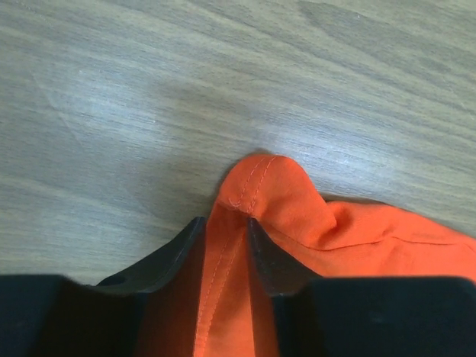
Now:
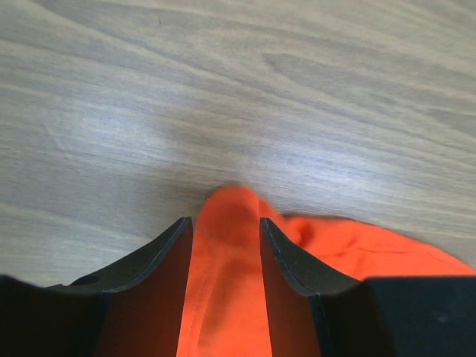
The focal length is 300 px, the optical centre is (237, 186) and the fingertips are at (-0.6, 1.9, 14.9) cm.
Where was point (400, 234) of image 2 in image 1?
[438, 224]
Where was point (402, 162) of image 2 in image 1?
[448, 141]
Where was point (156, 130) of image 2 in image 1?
[167, 89]
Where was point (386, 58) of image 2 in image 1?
[444, 14]
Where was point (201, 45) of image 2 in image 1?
out of view
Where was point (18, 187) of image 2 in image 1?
[2, 150]
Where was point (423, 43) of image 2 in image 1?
out of view
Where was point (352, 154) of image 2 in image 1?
[392, 129]
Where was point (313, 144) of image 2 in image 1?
[349, 115]
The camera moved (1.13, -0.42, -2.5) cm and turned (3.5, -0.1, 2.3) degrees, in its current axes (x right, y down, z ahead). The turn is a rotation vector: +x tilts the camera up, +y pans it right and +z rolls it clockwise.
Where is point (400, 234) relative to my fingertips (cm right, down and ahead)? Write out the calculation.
Same point in image 1: (438, 224)
Lens distortion: small
Corrected for the turn = (438, 224) rotated by (-3.5, 0.1, -2.3) degrees = (442, 235)
Disparity in x = 442 - 400 = 42 px
Pixels from centre = 442 - 237 = 205 px
Depth = (focal length * move right - pixels from centre * move ahead) / disparity = (300 * 1.13 - 205 * (-2.5)) / 42 = (339 - (-512.5)) / 42 = 851.5 / 42 = 20.3 cm
Right of the camera = (x - centre x) * depth / focal length = (400 - 237) * 20.3 / 300 = 11.0 cm
Down from the camera = (y - centre y) * depth / focal length = (234 - 186) * 20.3 / 300 = 3.2 cm
Offset = (right, down, depth) - fingertips = (11.0, 3.2, 20.3) - (-0.6, 1.9, 14.9) = (11.6, 1.3, 5.4) cm
Is that point where the fingertips would close? no
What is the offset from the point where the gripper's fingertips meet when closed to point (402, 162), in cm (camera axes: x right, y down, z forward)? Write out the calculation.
Same point in image 1: (448, 141)
Lens distortion: small
Corrected for the turn = (448, 141) rotated by (-3.5, 0.1, -2.3) degrees = (445, 151)
Disparity in x = 445 - 402 = 43 px
Pixels from centre = 445 - 237 = 208 px
Depth = (focal length * move right - pixels from centre * move ahead) / disparity = (300 * 1.13 - 208 * (-2.5)) / 43 = (339 - (-520)) / 43 = 859 / 43 = 20.0 cm
Right of the camera = (x - centre x) * depth / focal length = (402 - 237) * 20.0 / 300 = 11.0 cm
Down from the camera = (y - centre y) * depth / focal length = (162 - 186) * 20.0 / 300 = -1.6 cm
Offset = (right, down, depth) - fingertips = (11.0, -1.6, 20.0) - (-0.6, 1.9, 14.9) = (11.6, -3.5, 5.1) cm
Is that point where the fingertips would close? no
